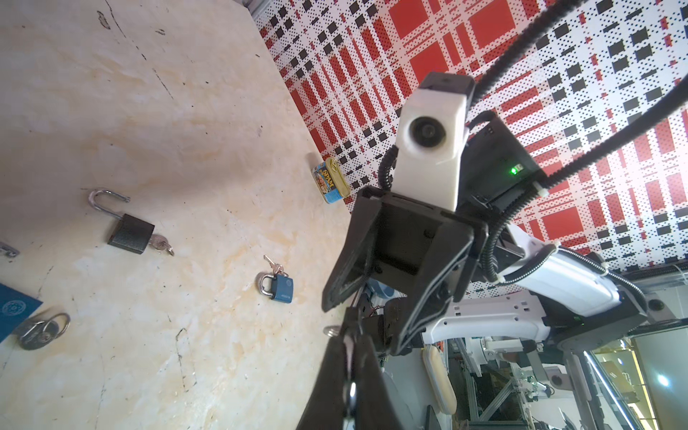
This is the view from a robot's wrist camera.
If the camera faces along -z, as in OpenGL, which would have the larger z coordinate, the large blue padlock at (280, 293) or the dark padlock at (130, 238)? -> The dark padlock.
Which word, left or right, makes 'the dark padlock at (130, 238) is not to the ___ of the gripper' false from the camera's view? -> Left.
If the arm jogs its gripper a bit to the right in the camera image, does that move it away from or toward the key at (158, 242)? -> Away from.
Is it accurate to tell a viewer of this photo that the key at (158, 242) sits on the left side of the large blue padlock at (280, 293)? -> Yes.
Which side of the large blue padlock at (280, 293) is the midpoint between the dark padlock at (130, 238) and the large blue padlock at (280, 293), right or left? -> Left.
